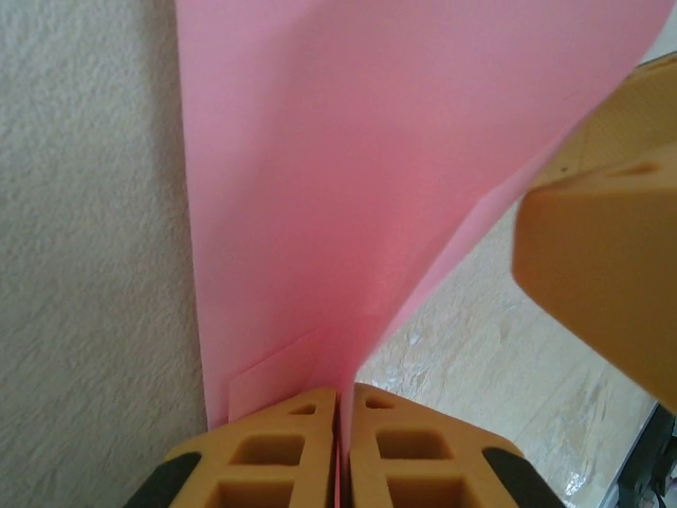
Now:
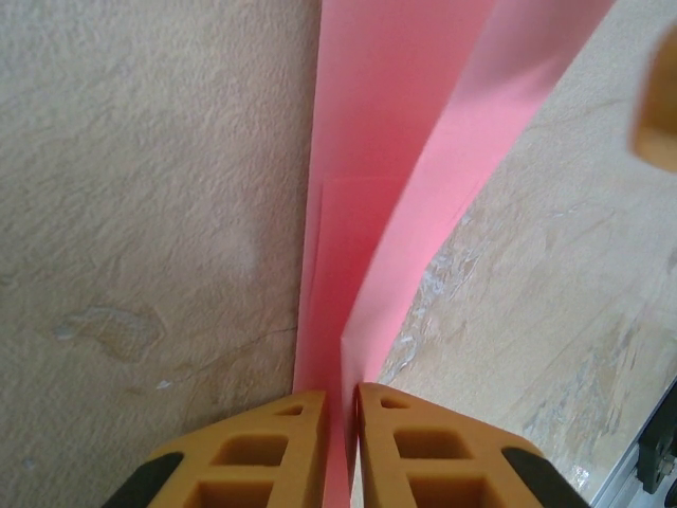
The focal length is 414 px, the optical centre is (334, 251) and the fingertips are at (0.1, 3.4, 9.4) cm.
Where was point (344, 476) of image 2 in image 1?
out of view
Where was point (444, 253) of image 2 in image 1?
[394, 374]
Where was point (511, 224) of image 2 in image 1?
[462, 330]
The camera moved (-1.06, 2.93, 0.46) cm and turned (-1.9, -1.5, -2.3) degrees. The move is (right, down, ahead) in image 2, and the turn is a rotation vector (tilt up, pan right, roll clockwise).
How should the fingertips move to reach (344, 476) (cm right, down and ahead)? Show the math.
In image 1: out of view, so can't triangulate
Depth by eye ≈ 9.0 cm
Right of the camera = (x − centre x) × depth ÷ focal length = (344 − 334) × 9.0 ÷ 414 = 0.2 cm
Down from the camera = (y − centre y) × depth ÷ focal length = (476 − 251) × 9.0 ÷ 414 = 4.9 cm
Offset = (right, down, depth) − fingertips = (0.2, 4.9, 9.0) − (0.1, 3.4, 9.4) = (0.1, 1.5, -0.4) cm
Would the fingertips close on that exact spot? maybe
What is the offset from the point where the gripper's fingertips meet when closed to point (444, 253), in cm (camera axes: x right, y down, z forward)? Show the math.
In image 1: (394, 374)
Lens distortion: small
With the camera's turn undone = (394, 374) rotated by (1.9, 1.5, 2.3) degrees = (400, 362)
Disparity in y = 362 − 253 = 109 px
Pixels from centre = 362 − 251 = 111 px
Depth = (focal length × move down − pixels from centre × move ahead) ÷ disparity = (414 × 2.93 − 111 × 0.46) ÷ 109 = (1213.02 − 51.06) ÷ 109 = 1161.96 ÷ 109 = 10.7 cm
Right of the camera = (x − centre x) × depth ÷ focal length = (444 − 334) × 10.7 ÷ 414 = 2.8 cm
Down from the camera = (y − centre y) × depth ÷ focal length = (253 − 251) × 10.7 ÷ 414 = 0.1 cm
Offset = (right, down, depth) − fingertips = (2.8, 0.1, 10.7) − (0.1, 3.4, 9.4) = (2.7, -3.3, 1.3) cm
Would the fingertips close on that exact spot? no
